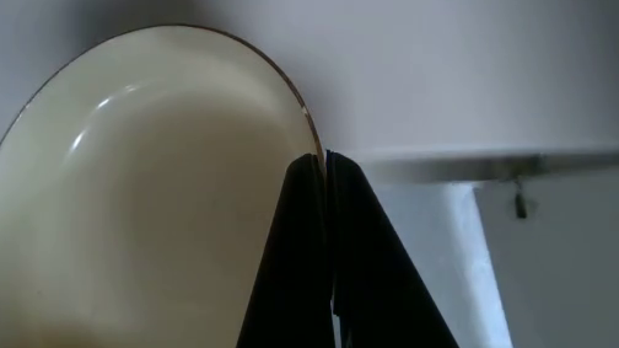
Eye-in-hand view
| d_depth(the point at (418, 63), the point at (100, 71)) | 6.9 centimeters. |
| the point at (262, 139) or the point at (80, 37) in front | The point at (262, 139). |
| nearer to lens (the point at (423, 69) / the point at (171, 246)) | The point at (171, 246). |
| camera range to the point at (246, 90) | 14.8 centimeters. |
